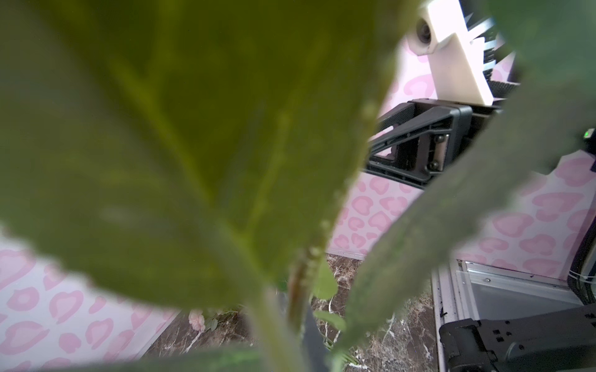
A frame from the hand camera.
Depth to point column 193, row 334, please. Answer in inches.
23.7

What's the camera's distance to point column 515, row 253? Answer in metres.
0.549

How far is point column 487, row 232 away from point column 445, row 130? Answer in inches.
23.6

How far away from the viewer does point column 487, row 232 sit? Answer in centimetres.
56.0

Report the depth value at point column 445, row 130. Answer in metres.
0.156

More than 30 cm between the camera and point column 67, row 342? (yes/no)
Yes

